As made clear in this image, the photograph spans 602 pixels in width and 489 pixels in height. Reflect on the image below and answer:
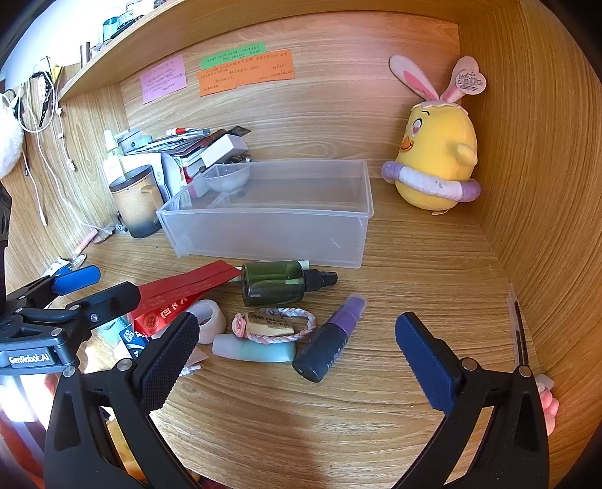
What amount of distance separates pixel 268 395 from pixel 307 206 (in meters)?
0.29

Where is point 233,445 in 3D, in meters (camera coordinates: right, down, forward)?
(-0.047, 0.145, 0.122)

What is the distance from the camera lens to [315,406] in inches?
5.73

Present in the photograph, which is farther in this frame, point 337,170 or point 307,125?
point 307,125

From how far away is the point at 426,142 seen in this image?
25.4 cm

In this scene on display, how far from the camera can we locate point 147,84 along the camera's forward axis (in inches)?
14.65

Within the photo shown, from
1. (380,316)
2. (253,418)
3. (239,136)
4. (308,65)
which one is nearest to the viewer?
(253,418)

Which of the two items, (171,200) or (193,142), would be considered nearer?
(171,200)

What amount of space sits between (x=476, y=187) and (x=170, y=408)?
440 millimetres

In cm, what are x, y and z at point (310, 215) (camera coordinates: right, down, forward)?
(1.3, -3.2, 21.9)

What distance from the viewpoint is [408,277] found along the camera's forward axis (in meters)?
0.23

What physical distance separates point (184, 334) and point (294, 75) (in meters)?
0.44

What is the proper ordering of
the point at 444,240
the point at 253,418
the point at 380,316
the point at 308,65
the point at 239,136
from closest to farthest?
the point at 253,418 → the point at 380,316 → the point at 444,240 → the point at 308,65 → the point at 239,136

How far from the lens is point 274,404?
0.15 metres

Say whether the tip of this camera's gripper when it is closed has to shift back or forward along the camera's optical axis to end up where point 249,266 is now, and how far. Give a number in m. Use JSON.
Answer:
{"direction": "forward", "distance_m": 0.076}

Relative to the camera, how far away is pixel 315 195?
0.37 meters

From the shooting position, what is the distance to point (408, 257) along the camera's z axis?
0.26m

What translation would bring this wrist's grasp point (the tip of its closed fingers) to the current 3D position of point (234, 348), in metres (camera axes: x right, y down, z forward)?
(-0.053, 0.047, 0.049)

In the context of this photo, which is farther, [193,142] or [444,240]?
[193,142]

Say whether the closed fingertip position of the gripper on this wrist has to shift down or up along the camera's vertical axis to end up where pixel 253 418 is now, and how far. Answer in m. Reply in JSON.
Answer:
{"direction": "down", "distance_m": 0.091}

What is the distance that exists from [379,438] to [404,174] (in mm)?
293

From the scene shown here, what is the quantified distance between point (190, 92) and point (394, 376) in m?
0.60

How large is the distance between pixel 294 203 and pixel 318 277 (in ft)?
0.63

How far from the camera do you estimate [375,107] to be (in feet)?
1.16

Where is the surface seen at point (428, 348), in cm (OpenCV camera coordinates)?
(5.0, 3.7, 7.2)

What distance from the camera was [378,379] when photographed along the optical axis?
155 millimetres

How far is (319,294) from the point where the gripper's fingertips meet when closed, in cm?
10.6
